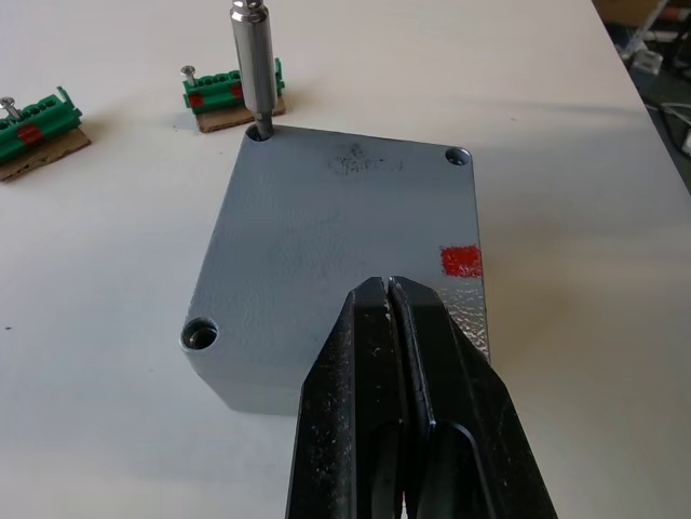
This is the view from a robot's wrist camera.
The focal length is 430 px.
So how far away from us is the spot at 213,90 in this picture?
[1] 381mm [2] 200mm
[2] 200mm
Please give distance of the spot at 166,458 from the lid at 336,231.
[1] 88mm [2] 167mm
[1] 88mm
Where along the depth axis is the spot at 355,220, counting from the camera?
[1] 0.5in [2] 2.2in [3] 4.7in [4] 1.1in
[3] 4.7in
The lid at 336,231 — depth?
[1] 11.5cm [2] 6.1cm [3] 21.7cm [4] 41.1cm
[1] 11.5cm
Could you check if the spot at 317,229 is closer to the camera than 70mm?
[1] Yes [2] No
[2] No
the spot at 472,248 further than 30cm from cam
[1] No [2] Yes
[1] No
